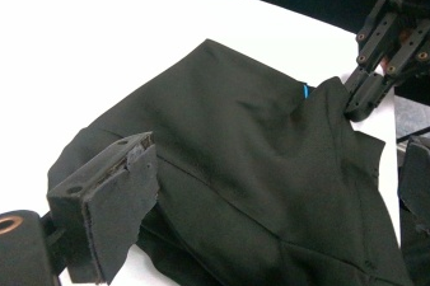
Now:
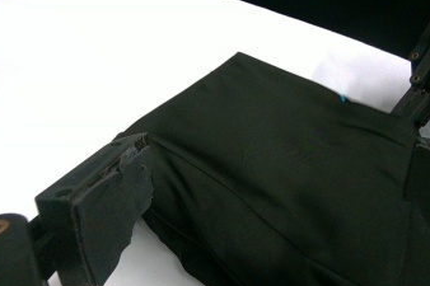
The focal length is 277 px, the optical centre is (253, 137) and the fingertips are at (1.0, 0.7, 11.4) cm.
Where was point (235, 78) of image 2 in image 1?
[206, 66]
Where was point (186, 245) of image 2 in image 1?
[156, 245]
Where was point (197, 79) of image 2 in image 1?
[168, 67]
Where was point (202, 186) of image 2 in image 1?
[171, 178]
